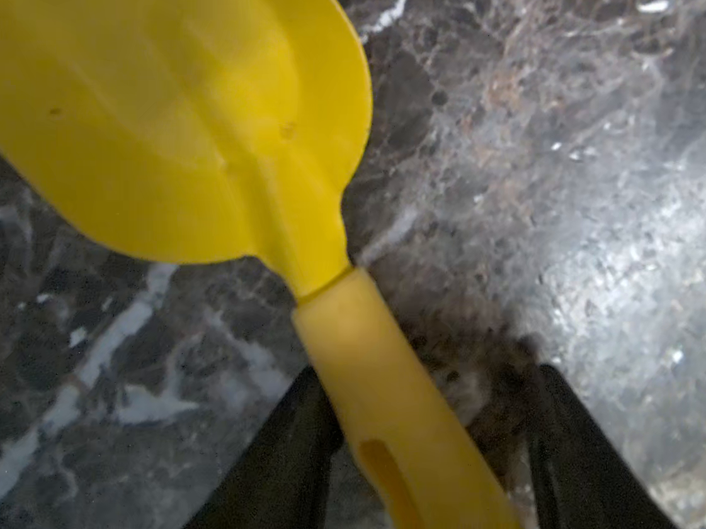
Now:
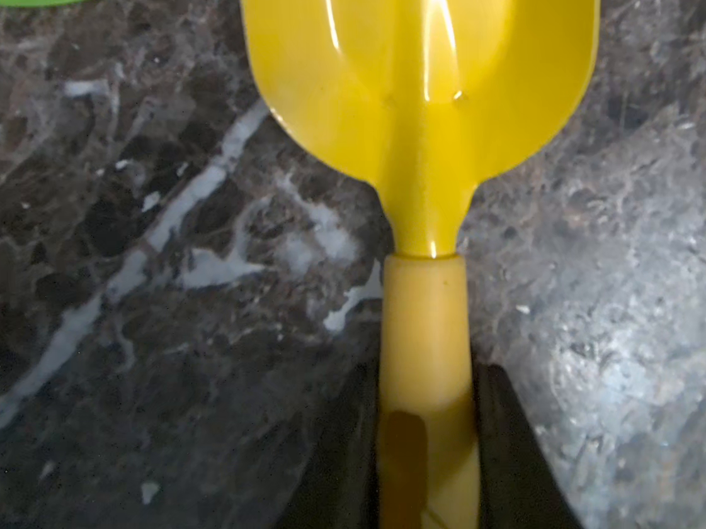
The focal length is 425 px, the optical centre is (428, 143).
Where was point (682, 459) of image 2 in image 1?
out of view
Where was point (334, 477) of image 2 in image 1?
on the gripper
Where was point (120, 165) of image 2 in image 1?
[41, 299]
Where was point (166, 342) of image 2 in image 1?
[107, 473]
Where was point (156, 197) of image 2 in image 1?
[82, 333]
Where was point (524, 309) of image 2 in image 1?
hidden
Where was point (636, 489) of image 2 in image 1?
out of view
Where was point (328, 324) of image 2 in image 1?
hidden
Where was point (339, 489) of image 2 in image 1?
on the gripper
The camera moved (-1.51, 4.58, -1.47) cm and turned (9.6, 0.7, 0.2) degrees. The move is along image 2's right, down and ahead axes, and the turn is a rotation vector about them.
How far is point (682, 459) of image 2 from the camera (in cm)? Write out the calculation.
In image 1: out of view, so can't triangulate
Depth ≈ 9.6 cm
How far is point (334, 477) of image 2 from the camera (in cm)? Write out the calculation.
In image 1: it moves with the camera, so can't triangulate
Depth ≈ 6.6 cm
